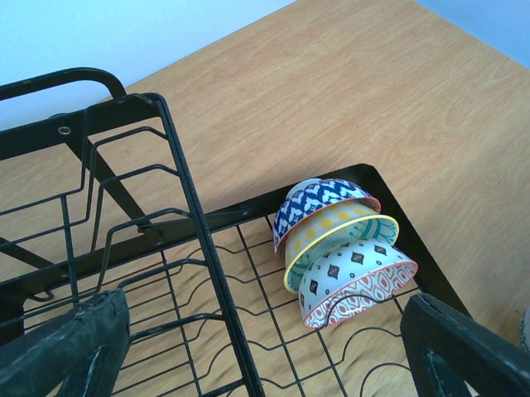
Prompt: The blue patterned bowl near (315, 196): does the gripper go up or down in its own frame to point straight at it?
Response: Down

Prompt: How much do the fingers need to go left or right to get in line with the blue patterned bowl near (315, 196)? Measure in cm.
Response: Right: 4.5 cm

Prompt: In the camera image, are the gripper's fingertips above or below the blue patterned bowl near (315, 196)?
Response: Below

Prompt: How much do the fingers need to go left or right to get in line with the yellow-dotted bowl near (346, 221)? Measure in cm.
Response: Right: 6.8 cm

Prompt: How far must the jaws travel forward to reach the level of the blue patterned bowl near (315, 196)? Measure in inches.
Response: Roughly 7.6 in

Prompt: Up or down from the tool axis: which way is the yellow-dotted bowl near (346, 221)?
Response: Down

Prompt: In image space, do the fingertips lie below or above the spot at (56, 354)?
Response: Above

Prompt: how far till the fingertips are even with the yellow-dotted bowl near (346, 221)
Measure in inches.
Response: Roughly 6.6 in

